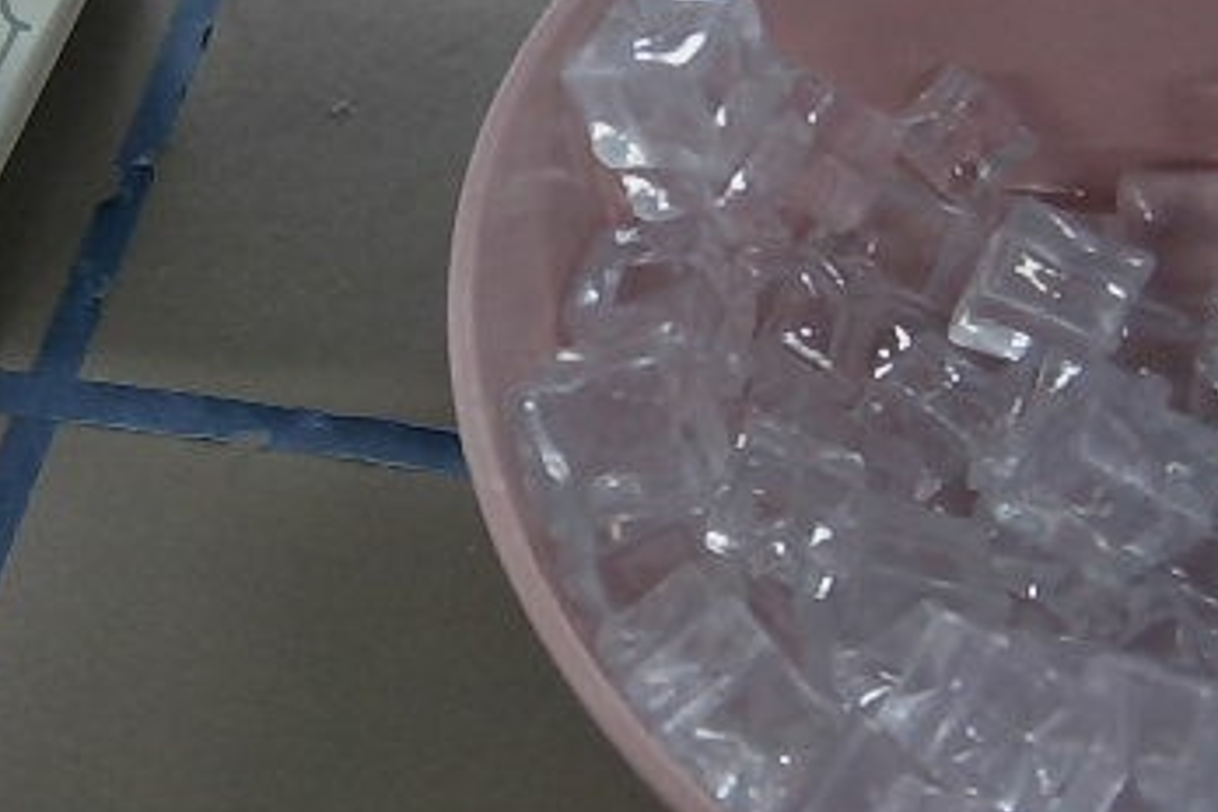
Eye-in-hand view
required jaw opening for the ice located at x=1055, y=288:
2.4 cm
